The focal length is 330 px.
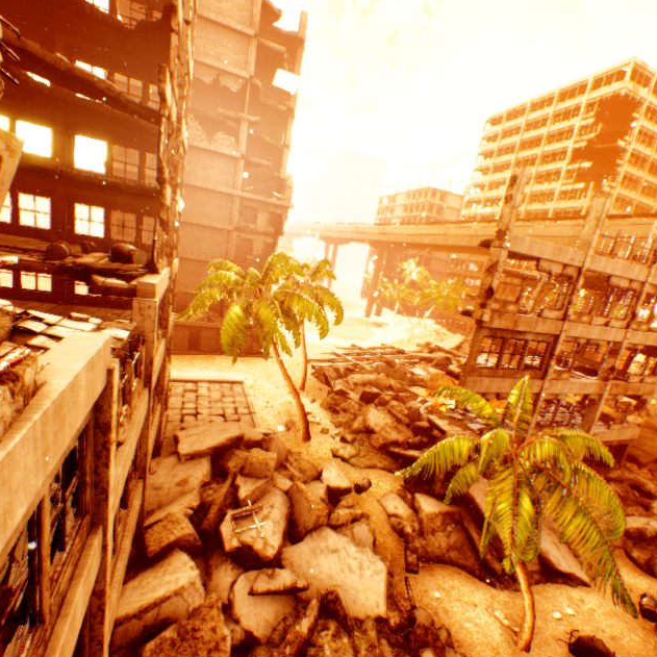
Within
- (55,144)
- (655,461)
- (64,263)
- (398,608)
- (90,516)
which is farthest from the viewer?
(655,461)

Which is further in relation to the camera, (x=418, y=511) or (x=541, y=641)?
(x=418, y=511)

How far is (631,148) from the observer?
47.3 metres

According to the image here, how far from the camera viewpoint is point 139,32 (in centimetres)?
1300

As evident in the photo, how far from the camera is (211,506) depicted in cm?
1216

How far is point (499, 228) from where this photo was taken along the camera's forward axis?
13426mm

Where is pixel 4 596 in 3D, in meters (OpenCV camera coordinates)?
(-3.85, 3.18, 3.93)

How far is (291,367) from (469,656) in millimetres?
25625

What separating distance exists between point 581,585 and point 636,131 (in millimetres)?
60161

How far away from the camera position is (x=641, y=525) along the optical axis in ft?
53.2

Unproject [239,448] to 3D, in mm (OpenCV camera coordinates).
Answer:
(-4157, 5638, 15601)

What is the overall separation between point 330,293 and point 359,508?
16.5 m

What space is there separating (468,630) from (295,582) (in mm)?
6472

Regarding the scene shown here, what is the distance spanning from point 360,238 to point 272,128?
39605mm

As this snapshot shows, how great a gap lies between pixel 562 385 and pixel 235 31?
34824 millimetres

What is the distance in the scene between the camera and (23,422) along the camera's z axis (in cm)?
246

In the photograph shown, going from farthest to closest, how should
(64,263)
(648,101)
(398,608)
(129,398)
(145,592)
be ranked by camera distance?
(648,101)
(398,608)
(64,263)
(145,592)
(129,398)

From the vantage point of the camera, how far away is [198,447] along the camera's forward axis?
14445 mm

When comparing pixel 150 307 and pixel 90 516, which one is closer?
pixel 90 516

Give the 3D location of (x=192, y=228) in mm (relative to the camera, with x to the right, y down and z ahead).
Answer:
(-12241, -8934, 29922)

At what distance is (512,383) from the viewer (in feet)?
51.4

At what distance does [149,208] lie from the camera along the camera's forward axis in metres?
17.0

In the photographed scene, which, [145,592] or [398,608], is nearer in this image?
[145,592]
